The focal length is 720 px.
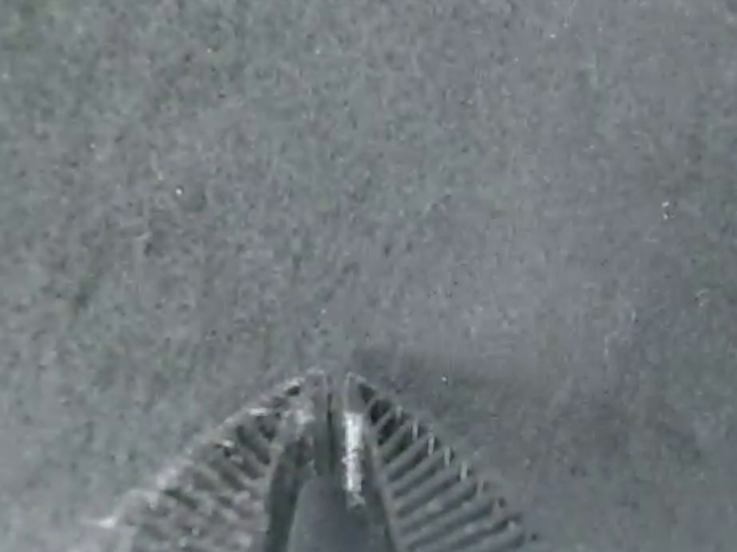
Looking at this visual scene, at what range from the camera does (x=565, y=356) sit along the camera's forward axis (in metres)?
0.14

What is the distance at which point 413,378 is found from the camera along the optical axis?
0.458 ft

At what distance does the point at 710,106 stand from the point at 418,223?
6.6cm

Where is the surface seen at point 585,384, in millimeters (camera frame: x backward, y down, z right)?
(-143, 21, 43)

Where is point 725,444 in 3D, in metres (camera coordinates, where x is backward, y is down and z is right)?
(-0.145, 0.034, 0.071)

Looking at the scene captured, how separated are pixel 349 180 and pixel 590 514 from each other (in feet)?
0.26

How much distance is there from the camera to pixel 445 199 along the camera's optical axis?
14.3 centimetres

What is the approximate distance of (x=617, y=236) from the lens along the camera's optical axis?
14.6 cm

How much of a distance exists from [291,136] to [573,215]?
5.8cm

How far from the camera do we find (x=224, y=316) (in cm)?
13.7

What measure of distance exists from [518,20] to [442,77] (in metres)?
0.02

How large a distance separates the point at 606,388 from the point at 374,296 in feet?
0.16

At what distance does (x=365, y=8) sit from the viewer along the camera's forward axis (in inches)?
5.68

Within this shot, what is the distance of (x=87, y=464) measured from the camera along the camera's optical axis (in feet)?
0.44

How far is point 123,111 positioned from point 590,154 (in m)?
0.09

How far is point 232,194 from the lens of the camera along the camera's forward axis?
13.9 centimetres

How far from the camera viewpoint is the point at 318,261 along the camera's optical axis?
14.0 cm

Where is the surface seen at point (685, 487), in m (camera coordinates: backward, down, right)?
(-0.143, 0.042, 0.063)
